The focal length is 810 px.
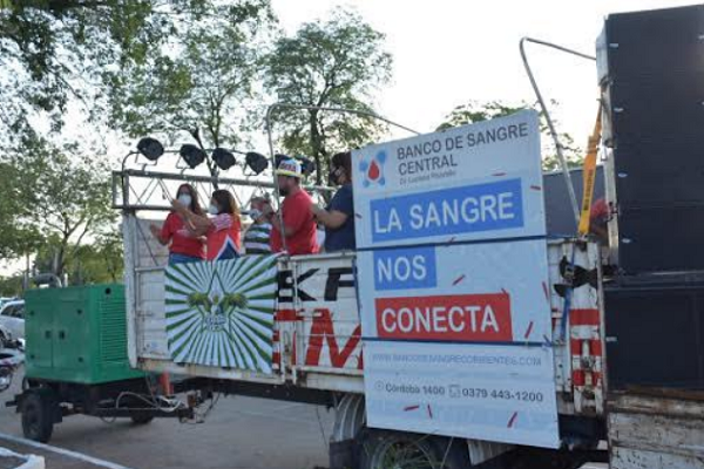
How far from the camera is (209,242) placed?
21.8 feet

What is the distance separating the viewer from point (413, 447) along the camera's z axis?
4.68m

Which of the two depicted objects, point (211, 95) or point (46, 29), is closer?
point (46, 29)

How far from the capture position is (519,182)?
4.00 m

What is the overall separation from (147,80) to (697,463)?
1224cm

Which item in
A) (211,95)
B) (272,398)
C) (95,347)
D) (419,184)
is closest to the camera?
(419,184)

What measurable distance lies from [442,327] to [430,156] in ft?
3.06

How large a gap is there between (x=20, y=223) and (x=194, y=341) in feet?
101

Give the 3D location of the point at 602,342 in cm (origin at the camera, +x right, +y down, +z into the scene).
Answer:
(114, 50, 368)

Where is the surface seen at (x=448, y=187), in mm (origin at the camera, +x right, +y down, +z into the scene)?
(516, -253, 4301)

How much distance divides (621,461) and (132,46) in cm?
816

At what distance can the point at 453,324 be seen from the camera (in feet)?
14.0

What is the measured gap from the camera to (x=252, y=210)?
713cm

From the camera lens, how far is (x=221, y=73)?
75.0 feet

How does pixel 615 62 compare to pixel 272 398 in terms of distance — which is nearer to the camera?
pixel 615 62

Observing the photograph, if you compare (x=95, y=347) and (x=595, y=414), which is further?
(x=95, y=347)

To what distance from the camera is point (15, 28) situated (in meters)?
8.95

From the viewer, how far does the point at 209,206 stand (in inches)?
274

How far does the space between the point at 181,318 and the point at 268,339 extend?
1.02m

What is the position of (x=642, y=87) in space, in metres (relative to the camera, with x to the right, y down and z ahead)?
(1.37, -0.69, 3.80)

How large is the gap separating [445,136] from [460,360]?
1200 millimetres

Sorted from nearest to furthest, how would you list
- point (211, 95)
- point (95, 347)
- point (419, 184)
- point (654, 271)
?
point (654, 271) → point (419, 184) → point (95, 347) → point (211, 95)

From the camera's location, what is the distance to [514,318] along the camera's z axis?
4012 mm
